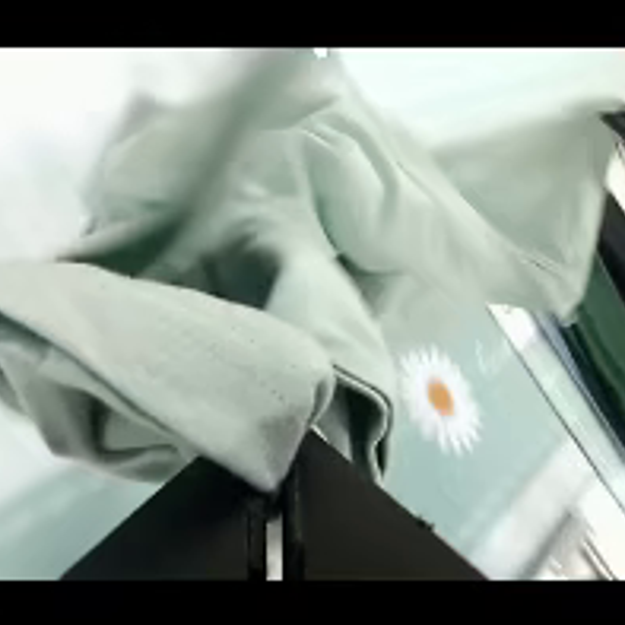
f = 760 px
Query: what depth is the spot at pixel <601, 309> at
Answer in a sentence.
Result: Seen from the camera, the spot at pixel <601, 309> lies at a depth of 109.7 centimetres.
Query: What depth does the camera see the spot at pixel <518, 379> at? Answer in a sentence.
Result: The spot at pixel <518, 379> is at a depth of 93.8 centimetres.
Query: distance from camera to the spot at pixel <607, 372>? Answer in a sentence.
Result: Along the camera's viewing axis, the spot at pixel <607, 372> is 104.1 centimetres out.
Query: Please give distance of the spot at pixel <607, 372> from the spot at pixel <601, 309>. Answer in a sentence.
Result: The spot at pixel <607, 372> and the spot at pixel <601, 309> are 10.3 centimetres apart.
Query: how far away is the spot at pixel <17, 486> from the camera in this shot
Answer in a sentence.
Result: From the viewpoint of this photo, the spot at pixel <17, 486> is 50.6 centimetres away.
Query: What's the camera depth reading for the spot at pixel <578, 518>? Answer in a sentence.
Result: The depth of the spot at pixel <578, 518> is 88.3 centimetres.
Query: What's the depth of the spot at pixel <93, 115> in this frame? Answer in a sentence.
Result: The spot at pixel <93, 115> is at a depth of 66.3 centimetres.
